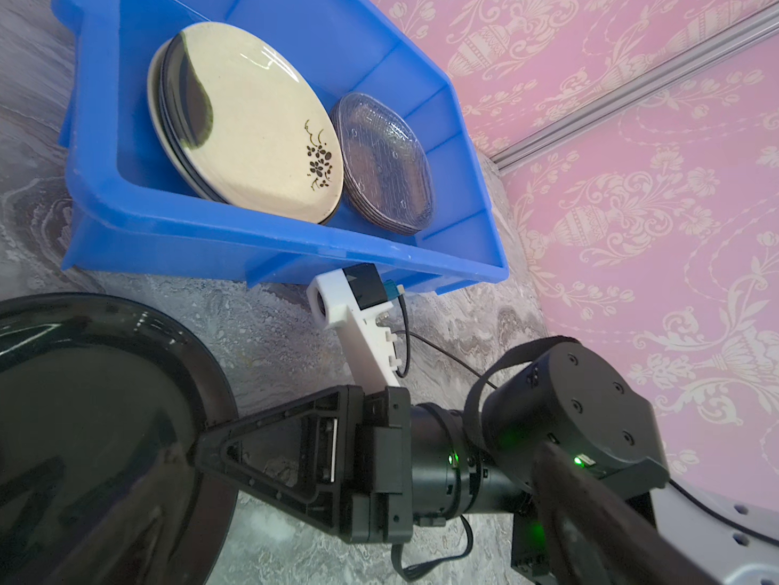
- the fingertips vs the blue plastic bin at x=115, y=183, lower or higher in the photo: Lower
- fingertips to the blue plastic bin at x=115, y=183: 11.2 cm
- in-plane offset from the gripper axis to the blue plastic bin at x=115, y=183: 8.1 cm to the left / 5.5 cm up
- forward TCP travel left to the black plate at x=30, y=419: 4.3 cm
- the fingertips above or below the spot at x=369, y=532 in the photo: Above
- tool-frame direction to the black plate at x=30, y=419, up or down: Down
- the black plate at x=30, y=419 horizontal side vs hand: Left
